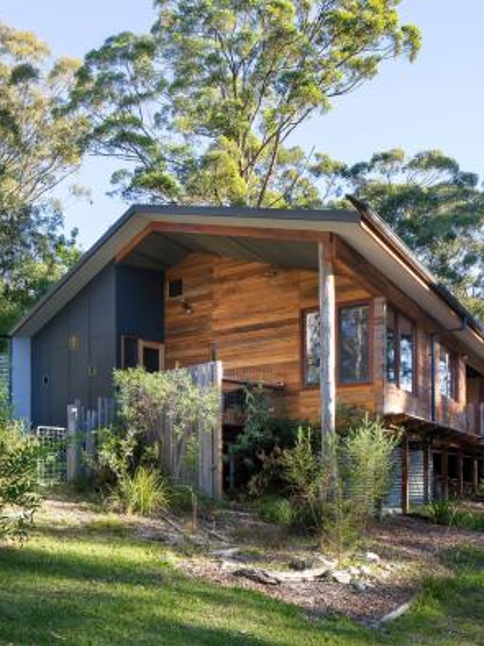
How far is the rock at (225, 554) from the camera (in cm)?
953.1
